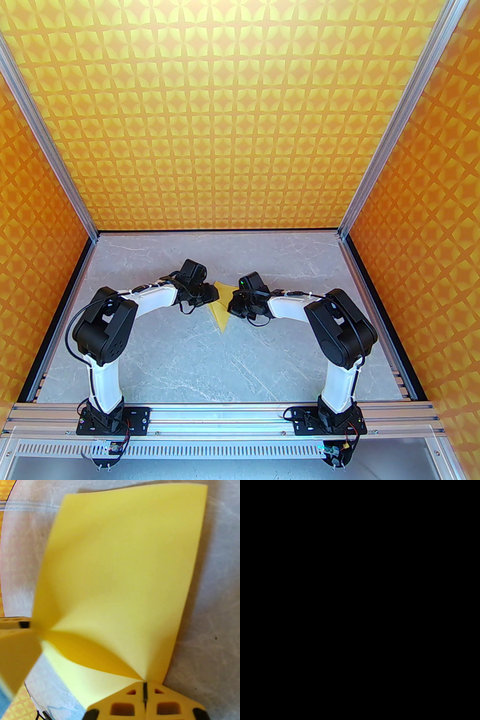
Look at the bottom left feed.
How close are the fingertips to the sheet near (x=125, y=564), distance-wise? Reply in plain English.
The separation between the fingertips and the sheet near (x=125, y=564) measures 0.066 m.

